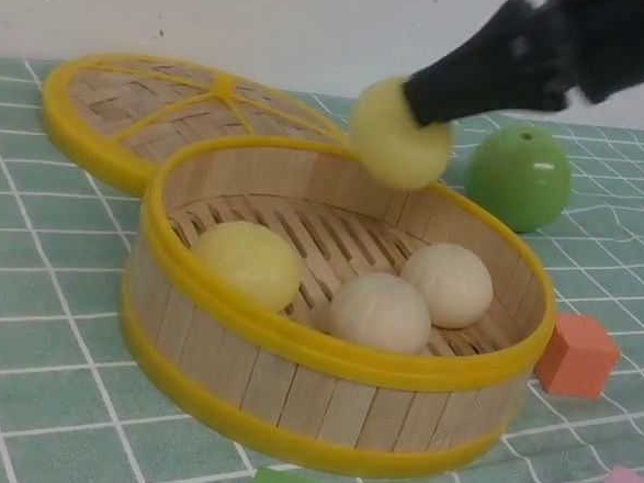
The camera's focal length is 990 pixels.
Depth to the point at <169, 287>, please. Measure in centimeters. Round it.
That's 44 centimeters.
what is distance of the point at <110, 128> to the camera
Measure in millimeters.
Maybe 639 millimeters.
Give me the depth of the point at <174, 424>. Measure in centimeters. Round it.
44 centimeters, roughly.
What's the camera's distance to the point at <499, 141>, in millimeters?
Close to 739 millimeters.
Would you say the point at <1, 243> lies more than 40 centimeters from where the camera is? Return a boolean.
true
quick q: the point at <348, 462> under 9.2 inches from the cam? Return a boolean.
false
